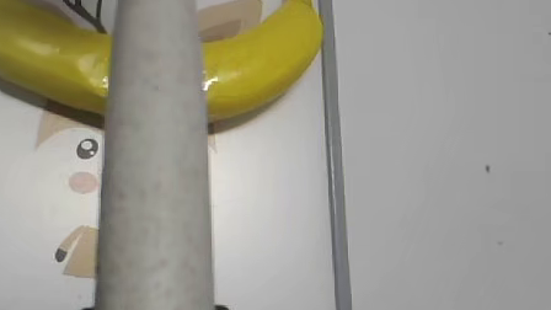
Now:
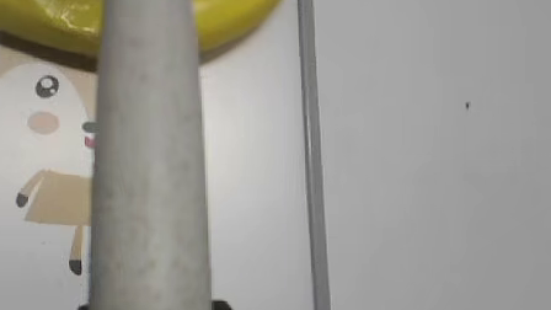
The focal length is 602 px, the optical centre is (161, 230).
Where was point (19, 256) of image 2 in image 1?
[56, 308]
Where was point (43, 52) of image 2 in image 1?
[84, 116]
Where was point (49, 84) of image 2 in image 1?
[89, 146]
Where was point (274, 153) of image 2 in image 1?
[302, 212]
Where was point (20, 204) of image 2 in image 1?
[59, 259]
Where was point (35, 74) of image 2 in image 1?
[76, 137]
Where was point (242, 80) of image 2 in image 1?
[271, 143]
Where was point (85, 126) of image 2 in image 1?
hidden
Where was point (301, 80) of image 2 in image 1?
[327, 144]
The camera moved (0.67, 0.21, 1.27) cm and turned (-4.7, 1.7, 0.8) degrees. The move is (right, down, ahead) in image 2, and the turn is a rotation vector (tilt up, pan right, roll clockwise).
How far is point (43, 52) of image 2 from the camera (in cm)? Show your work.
In image 1: (84, 116)
Lens distortion: small
Corrected for the turn = (84, 116) rotated by (4.7, -1.7, -0.8) degrees = (62, 65)
Disparity in x = 62 - 43 = 19 px
Pixels from centre = 62 - 161 = -99 px
Depth = (focal length * move right - pixels from centre * move ahead) / disparity = (602 * 0.67 - (-99) * 1.27) / 19 = (403.34 - (-125.73)) / 19 = 529.07 / 19 = 27.8 cm
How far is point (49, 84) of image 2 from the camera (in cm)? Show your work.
In image 1: (89, 146)
Lens distortion: small
Corrected for the turn = (89, 146) rotated by (4.7, -1.7, -0.8) degrees = (68, 96)
Disparity in x = 68 - 49 = 19 px
Pixels from centre = 68 - 161 = -93 px
Depth = (focal length * move right - pixels from centre * move ahead) / disparity = (602 * 0.67 - (-93) * 1.27) / 19 = (403.34 - (-118.11)) / 19 = 521.45 / 19 = 27.4 cm
